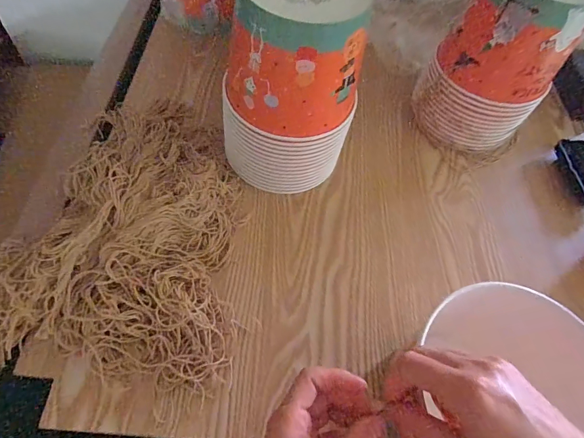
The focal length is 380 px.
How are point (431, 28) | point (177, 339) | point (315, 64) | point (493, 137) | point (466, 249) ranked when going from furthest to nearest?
1. point (431, 28)
2. point (493, 137)
3. point (466, 249)
4. point (177, 339)
5. point (315, 64)

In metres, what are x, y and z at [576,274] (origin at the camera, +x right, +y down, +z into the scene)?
(0.351, 0.067, 0.492)

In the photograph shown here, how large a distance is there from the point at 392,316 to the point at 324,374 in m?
0.185

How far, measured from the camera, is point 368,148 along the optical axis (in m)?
0.563

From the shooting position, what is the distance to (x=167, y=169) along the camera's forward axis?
0.465 m

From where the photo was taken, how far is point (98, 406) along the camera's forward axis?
370mm

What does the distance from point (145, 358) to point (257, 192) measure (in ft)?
0.772

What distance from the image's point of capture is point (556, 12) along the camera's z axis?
406 millimetres

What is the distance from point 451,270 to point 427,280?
0.036 metres

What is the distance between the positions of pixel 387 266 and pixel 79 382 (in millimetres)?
356

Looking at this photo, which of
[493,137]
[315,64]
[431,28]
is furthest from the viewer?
[431,28]

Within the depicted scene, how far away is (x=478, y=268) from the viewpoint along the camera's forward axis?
490 millimetres

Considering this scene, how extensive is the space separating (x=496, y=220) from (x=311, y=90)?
32.4cm

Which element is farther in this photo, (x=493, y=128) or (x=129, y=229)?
(x=493, y=128)

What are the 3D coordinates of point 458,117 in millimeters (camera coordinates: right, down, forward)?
(237, -147, 545)

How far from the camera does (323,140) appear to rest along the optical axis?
473 mm

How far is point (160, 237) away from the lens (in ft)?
1.373

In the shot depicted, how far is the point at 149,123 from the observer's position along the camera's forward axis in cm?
50.3

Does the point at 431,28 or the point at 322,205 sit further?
the point at 431,28

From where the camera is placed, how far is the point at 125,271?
0.392 m

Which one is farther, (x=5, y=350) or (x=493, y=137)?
(x=493, y=137)

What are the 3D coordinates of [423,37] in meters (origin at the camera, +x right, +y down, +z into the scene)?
(0.233, -0.323, 0.665)

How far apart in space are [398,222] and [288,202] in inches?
5.81
